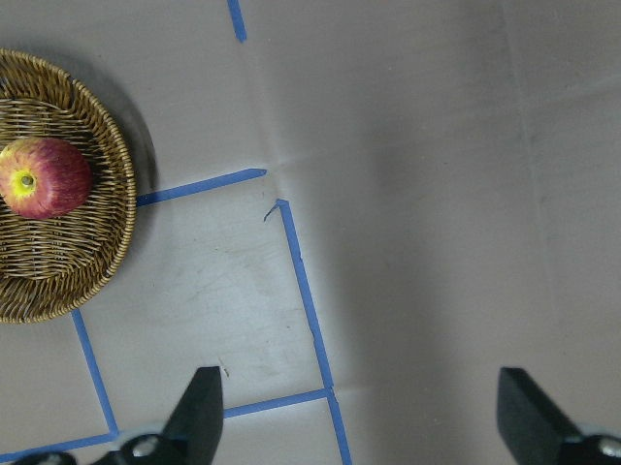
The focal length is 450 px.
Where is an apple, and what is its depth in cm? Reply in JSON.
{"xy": [46, 178], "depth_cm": 38.7}
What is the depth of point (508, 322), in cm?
45.7
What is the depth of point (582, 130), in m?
0.422
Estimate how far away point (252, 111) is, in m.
0.426
